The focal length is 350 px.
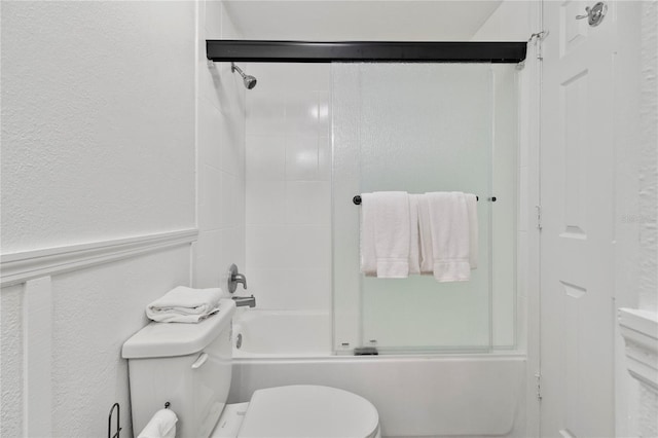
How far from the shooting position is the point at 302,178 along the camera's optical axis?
2.43 m

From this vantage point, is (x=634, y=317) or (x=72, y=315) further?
(x=72, y=315)

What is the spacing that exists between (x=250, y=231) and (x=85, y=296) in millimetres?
1642

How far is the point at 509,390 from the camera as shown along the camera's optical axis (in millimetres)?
1532

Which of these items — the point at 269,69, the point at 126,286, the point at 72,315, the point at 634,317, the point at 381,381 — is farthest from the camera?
the point at 269,69

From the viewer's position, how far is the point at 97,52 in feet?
2.67

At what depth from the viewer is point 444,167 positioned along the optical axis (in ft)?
5.21

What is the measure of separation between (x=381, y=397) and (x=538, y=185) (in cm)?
111

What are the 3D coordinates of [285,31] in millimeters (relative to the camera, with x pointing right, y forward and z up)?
(-260, 2104, 1115)

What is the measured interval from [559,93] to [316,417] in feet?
4.91

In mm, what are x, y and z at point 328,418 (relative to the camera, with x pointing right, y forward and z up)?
(-2, 1229, -694)

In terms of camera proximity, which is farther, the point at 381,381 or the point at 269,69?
the point at 269,69

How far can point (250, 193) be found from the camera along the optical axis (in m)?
2.42

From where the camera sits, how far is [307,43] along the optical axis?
5.03ft

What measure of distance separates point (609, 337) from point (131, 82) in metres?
1.60

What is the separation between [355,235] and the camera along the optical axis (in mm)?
1613

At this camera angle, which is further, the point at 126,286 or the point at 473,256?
the point at 473,256

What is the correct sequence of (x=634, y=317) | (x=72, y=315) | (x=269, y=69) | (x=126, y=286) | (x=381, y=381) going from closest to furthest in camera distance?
(x=634, y=317)
(x=72, y=315)
(x=126, y=286)
(x=381, y=381)
(x=269, y=69)

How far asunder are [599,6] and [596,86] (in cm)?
26

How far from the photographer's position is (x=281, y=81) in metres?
2.41

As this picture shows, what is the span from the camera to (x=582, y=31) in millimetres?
1232

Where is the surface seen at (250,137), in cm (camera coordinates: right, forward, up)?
(-54, 241, 56)

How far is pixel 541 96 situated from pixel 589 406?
3.86 feet
